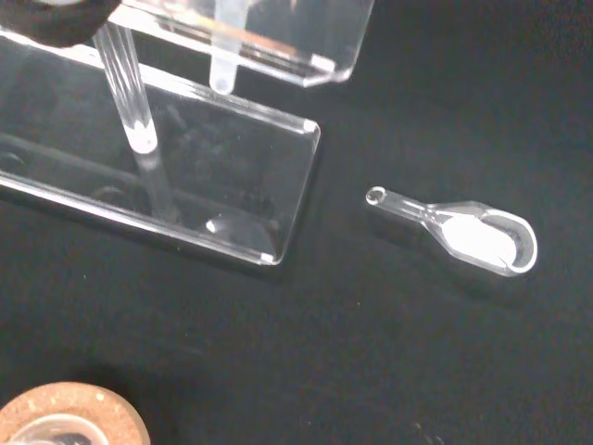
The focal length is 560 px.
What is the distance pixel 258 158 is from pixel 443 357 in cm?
16.1

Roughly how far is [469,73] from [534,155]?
0.070m

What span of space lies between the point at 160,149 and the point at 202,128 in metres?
0.029

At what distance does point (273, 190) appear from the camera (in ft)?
1.128

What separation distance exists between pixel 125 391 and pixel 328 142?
18.8 centimetres

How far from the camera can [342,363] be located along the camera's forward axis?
1.047ft

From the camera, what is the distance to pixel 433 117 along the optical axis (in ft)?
1.225

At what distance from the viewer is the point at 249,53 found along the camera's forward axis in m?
0.165

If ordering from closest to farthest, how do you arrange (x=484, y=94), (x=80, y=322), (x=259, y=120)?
(x=80, y=322) < (x=259, y=120) < (x=484, y=94)

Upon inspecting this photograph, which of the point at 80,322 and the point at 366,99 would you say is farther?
the point at 366,99

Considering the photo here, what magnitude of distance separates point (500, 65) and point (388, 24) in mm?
82

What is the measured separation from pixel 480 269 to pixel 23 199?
0.271 m

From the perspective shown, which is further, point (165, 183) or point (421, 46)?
point (421, 46)

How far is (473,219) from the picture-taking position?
0.339 metres

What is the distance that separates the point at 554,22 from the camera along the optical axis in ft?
1.339

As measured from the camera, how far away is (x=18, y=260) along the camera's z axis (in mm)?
315

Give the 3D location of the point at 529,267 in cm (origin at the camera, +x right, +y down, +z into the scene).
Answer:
(13.5, 2.6, 33.5)

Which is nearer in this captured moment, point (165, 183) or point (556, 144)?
point (165, 183)

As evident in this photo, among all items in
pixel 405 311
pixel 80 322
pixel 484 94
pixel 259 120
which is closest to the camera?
pixel 80 322

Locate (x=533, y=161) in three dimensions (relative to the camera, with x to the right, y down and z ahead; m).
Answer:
(0.153, -0.040, 0.372)

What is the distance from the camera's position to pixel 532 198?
1.196 feet

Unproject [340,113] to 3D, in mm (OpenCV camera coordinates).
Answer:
(27, -71, 366)

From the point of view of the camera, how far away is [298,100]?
1.198 ft
